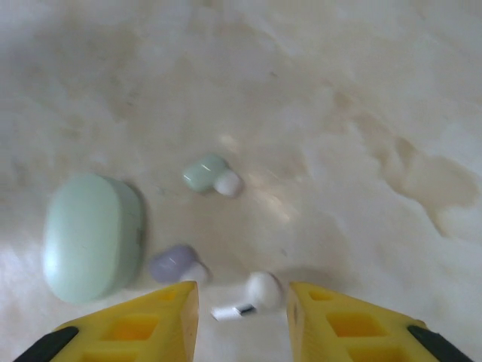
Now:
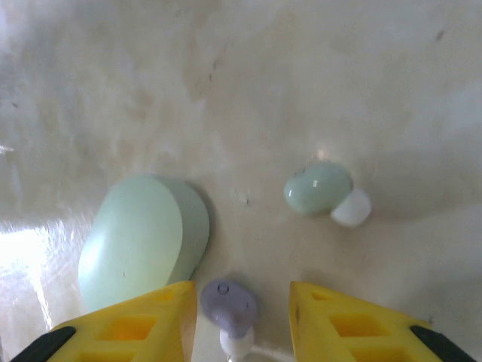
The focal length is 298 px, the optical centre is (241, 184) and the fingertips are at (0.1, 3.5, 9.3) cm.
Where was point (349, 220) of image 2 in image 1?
[227, 192]
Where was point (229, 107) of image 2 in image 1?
[145, 125]
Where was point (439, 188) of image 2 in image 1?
[280, 167]
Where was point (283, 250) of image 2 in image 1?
[189, 221]
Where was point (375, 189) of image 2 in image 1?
[243, 171]
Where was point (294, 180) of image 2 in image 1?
[188, 167]
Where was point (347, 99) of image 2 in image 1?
[223, 115]
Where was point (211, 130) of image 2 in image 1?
[132, 142]
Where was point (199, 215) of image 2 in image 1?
[133, 202]
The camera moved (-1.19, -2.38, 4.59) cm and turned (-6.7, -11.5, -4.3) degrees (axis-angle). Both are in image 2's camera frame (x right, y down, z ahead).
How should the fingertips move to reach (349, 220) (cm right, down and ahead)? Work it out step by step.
Same point in image 1: (227, 192)
Lens distortion: small
With the camera's turn undone = (227, 192) rotated by (6.7, 11.5, 4.3) degrees = (288, 158)
Shift in y = 158 - 220 = -62 px
Pixels from centre = 158 - 184 = -26 px
Depth = (focal length * move down - pixels from centre * move ahead) / shift = (298 * (-2.38) - (-26) * 4.59) / (-62) = (-709.24 - (-119.34)) / (-62) = -589.9 / (-62) = 9.5 cm
Right of the camera = (x - centre x) * depth / focal length = (349 - 241) * 9.5 / 298 = 3.4 cm
Down from the camera = (y - centre y) * depth / focal length = (220 - 184) * 9.5 / 298 = 1.1 cm
Offset = (right, down, depth) - fingertips = (3.4, 1.1, 9.5) - (0.1, 3.5, 9.3) = (3.3, -2.4, 0.2) cm
Between the fingers? no
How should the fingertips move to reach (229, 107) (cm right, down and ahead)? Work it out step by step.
Same point in image 1: (145, 125)
Lens distortion: small
With the camera's turn undone = (145, 125) rotated by (6.7, 11.5, 4.3) degrees = (212, 86)
Shift in y = 86 - 107 = -21 px
Pixels from centre = 86 - 184 = -98 px
Depth = (focal length * move down - pixels from centre * move ahead) / shift = (298 * (-2.38) - (-98) * 4.59) / (-21) = (-709.24 - (-449.82)) / (-21) = -259.42 / (-21) = 12.4 cm
Right of the camera = (x - centre x) * depth / focal length = (229 - 241) * 12.4 / 298 = -0.5 cm
Down from the camera = (y - centre y) * depth / focal length = (107 - 184) * 12.4 / 298 = -3.2 cm
Offset = (right, down, depth) - fingertips = (-0.5, -3.2, 12.4) - (0.1, 3.5, 9.3) = (-0.6, -6.7, 3.1) cm
Between the fingers? no
